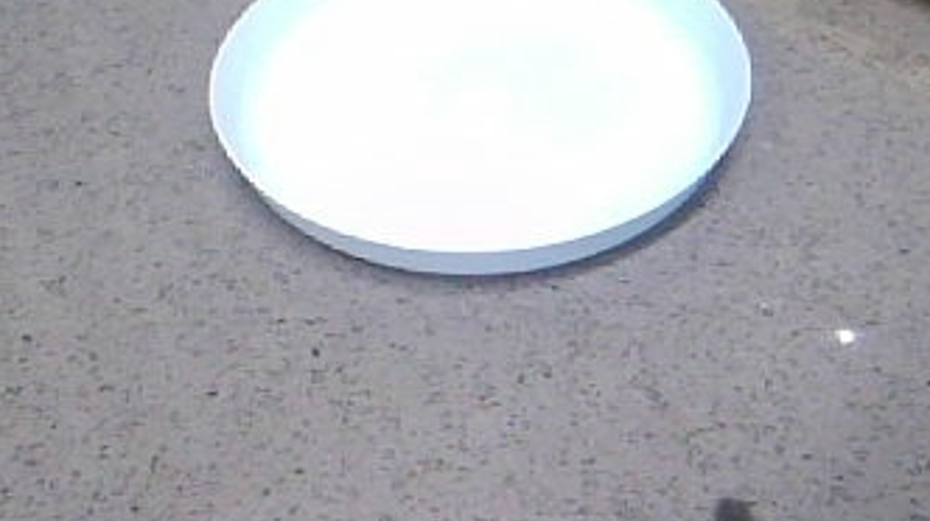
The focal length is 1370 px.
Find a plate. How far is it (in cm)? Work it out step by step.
Position in the image: (483, 96)
Opposite edges: (211, 99), (746, 99)
Size in pixels = 746 - 211 = 535 px
True size: about 17.8 cm
Depth = focal length * true size / size in pixels = 1370 * 17.8 / 535 = 45.6 cm
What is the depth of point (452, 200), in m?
0.446
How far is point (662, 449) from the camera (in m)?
0.376
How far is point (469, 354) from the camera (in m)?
0.404
